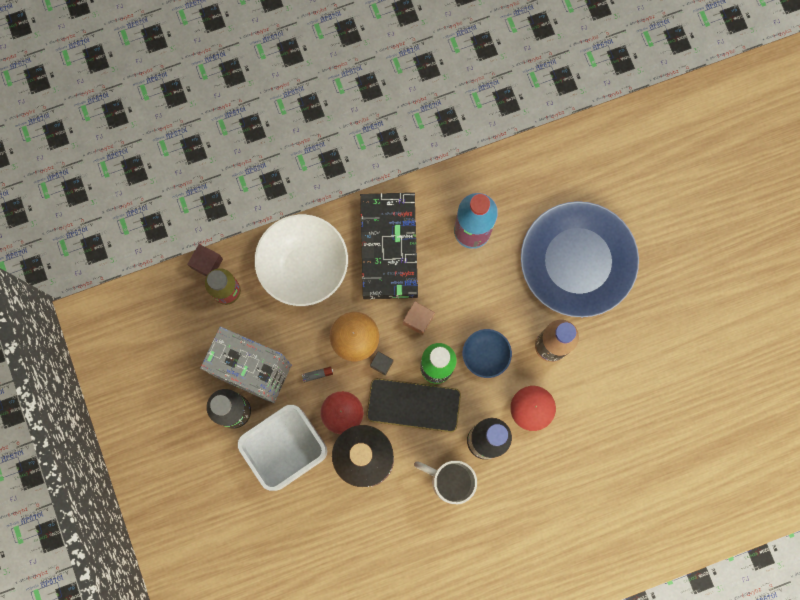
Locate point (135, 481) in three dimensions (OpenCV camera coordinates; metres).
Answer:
(-0.429, 0.294, 1.824)

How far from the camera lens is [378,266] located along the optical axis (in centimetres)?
184.3

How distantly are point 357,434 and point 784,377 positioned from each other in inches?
29.43

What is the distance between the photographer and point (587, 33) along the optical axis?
291.5 centimetres

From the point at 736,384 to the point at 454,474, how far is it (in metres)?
0.488

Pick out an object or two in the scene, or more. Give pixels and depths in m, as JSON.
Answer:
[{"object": "battery", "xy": [317, 374], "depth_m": 1.839}, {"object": "mug", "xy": [452, 481], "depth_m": 1.821}]

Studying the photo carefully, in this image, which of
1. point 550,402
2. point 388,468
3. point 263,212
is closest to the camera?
point 388,468

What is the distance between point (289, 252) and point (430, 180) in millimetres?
268

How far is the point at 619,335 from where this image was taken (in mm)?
1864

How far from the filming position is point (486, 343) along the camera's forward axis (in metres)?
1.858

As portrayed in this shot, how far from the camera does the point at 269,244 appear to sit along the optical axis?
6.102ft

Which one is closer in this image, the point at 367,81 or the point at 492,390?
the point at 492,390

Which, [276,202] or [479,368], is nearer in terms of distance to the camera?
[479,368]

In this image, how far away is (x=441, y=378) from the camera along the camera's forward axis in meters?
1.764

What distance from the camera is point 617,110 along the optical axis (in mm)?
1927

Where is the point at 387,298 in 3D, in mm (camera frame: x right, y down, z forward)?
(-21, -2, 1869)

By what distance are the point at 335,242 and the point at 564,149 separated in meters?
0.423

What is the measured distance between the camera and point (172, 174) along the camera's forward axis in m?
2.852
